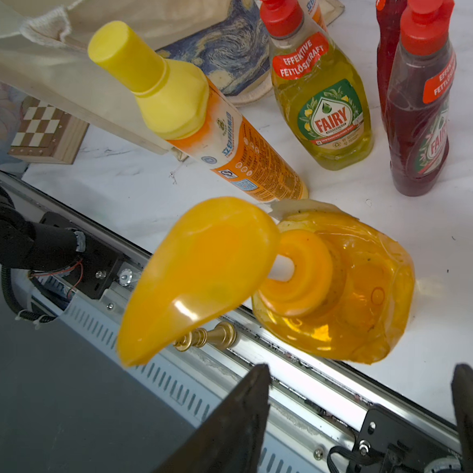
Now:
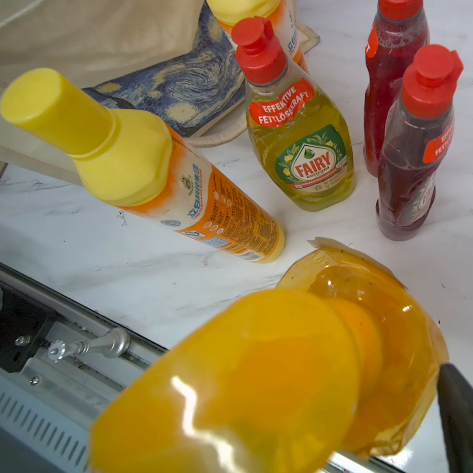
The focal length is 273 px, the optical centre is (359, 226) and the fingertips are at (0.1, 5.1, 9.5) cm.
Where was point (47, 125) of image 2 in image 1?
[118, 65]
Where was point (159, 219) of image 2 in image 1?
[200, 155]
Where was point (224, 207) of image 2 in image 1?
[252, 152]
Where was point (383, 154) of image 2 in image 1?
[388, 98]
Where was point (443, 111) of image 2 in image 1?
[439, 48]
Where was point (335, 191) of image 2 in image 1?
[353, 149]
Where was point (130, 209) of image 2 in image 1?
[177, 143]
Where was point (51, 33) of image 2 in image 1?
[120, 2]
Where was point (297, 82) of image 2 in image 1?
[313, 35]
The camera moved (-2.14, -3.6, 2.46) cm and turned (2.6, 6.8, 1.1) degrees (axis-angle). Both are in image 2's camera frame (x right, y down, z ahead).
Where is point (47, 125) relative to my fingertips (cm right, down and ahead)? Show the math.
Same point in image 1: (118, 65)
Lens distortion: small, but non-square pixels can throw off triangulation
Depth by eye ~ 11.6 cm
Right of the camera ~ -13.3 cm
Down from the camera ~ -4.0 cm
Offset = (right, down, depth) - fingertips = (-13.3, -4.0, 11.6) - (0.1, 5.1, 9.5) = (-13.4, -9.1, 2.1) cm
If I closed now, would that point be between the fingertips? no
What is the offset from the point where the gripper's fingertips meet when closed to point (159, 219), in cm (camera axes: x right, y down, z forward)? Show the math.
Same point in image 1: (200, 155)
Lens distortion: small, but non-square pixels can throw off triangulation
Depth by eye ~ 17.5 cm
Right of the camera = (x - centre x) * depth / focal length = (159 - 359) * 17.5 / 273 = -12.8 cm
Down from the camera = (y - centre y) * depth / focal length = (219 - 226) * 17.5 / 273 = -0.4 cm
Offset = (right, down, depth) - fingertips = (-12.8, -0.4, 17.5) - (0.1, 5.1, 9.5) = (-12.9, -5.5, 8.0) cm
If I closed now, would that point be between the fingertips? no
